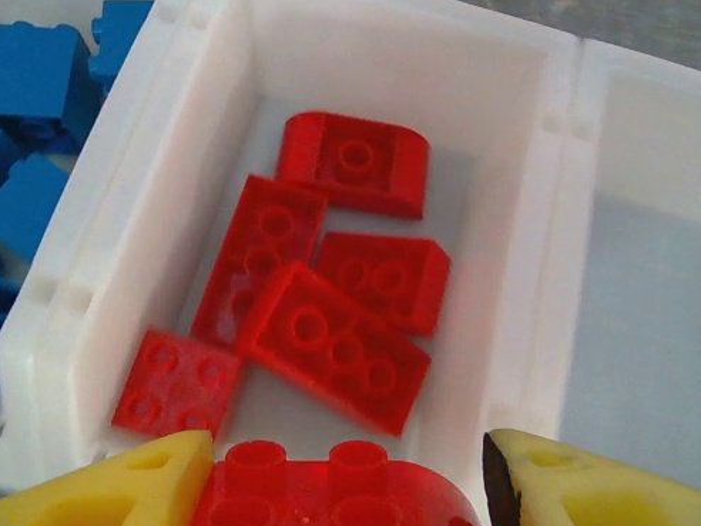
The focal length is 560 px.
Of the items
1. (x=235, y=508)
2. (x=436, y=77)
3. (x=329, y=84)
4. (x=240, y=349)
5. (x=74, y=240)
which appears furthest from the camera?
(x=329, y=84)

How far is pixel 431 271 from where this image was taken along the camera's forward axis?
0.652 ft

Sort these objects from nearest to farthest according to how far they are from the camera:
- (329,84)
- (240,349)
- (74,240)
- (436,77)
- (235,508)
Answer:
(235,508) < (74,240) < (240,349) < (436,77) < (329,84)

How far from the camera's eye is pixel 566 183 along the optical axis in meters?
0.162

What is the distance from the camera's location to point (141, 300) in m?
0.166

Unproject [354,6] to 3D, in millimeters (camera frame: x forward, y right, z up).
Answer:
(177, 1, 82)

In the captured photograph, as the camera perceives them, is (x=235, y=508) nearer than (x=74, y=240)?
Yes

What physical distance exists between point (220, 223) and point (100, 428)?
9.2 centimetres

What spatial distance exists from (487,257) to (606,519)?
11.3 cm

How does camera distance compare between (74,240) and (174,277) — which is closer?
(74,240)

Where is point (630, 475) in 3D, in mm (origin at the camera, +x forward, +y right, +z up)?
(73, 36, -28)

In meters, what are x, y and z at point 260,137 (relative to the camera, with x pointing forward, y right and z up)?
(0.239, -0.039, 0.054)

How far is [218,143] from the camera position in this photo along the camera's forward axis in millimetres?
200

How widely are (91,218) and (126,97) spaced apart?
3.7cm

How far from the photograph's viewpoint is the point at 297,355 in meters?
0.177

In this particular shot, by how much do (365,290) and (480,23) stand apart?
9.6 cm

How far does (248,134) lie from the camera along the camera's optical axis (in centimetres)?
23.6

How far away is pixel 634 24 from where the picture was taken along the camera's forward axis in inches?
11.05

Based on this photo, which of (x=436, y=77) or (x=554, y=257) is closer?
(x=554, y=257)

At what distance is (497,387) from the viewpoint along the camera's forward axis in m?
0.144

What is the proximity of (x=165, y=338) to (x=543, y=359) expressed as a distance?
11.2 centimetres

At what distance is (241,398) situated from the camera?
21.0cm

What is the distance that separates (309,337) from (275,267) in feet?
0.110
